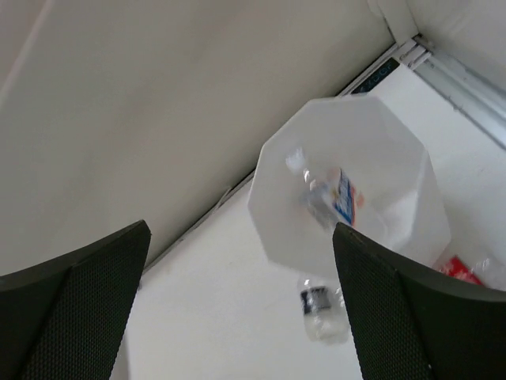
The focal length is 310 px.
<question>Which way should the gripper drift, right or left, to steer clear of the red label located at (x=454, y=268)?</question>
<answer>left</answer>
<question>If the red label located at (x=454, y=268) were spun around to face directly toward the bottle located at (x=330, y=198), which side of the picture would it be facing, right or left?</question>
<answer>left</answer>
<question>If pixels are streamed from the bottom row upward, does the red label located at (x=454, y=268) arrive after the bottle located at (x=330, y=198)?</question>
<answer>no</answer>
